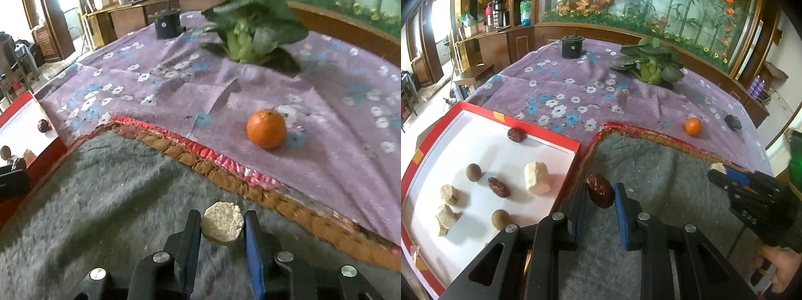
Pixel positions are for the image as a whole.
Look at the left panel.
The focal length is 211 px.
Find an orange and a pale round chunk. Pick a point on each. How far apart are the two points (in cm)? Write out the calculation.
Orange: pixel (266, 128), depth ≈ 16.7 cm
Pale round chunk: pixel (222, 221), depth ≈ 11.4 cm
Offset across the image ≈ 7.1 cm
Depth offset = 16.7 − 11.4 = 5.3 cm
Straight-line distance = √(offset across the image² + depth offset²) = √(7.1² + 5.3²) = 8.9 cm
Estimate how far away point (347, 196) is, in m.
0.150
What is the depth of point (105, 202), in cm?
15.1
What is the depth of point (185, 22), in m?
0.458
